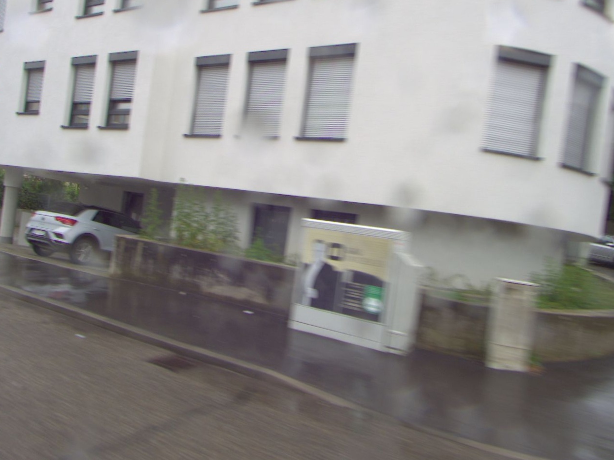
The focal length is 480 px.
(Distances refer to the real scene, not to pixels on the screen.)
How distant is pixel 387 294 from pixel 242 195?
5.41 meters

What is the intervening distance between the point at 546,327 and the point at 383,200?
11.1 ft

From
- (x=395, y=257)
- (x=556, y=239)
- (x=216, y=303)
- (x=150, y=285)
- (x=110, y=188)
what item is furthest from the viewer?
(x=110, y=188)

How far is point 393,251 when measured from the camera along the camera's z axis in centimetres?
637

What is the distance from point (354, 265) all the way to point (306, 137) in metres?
3.83

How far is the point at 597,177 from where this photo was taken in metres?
9.43

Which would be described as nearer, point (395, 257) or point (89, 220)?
point (395, 257)

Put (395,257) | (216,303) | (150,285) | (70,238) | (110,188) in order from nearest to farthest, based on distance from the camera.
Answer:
1. (395,257)
2. (216,303)
3. (150,285)
4. (70,238)
5. (110,188)

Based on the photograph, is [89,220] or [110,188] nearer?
[89,220]

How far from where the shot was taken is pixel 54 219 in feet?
37.5

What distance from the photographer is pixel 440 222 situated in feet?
29.9

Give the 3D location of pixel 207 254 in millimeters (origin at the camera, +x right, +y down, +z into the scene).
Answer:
(-1790, 425, 8505)

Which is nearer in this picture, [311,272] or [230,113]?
[311,272]

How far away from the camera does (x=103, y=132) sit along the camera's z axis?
37.6ft

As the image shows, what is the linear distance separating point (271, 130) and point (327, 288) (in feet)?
14.6

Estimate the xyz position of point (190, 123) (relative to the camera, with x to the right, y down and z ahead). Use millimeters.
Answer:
(-2753, -2411, 11086)

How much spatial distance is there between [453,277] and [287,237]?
11.5 ft

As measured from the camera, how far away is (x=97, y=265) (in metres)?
13.3

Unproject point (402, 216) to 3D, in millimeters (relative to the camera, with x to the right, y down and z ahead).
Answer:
(1798, -245, 9233)

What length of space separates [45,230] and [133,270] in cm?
366

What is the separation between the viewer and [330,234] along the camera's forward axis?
22.3ft

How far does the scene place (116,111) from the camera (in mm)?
11483

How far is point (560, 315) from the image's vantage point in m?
6.35
